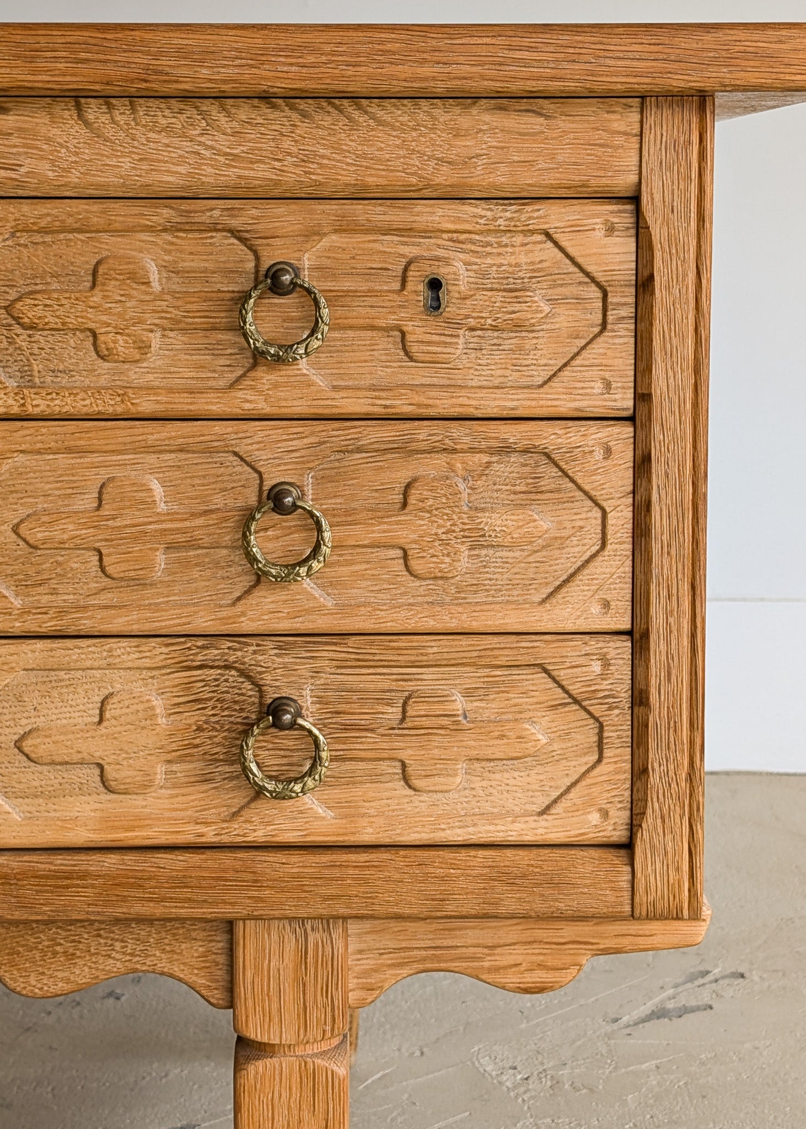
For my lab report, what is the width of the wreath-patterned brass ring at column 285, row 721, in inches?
approximately 2.0 in
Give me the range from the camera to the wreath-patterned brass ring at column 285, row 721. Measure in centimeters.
approximately 95.6 cm
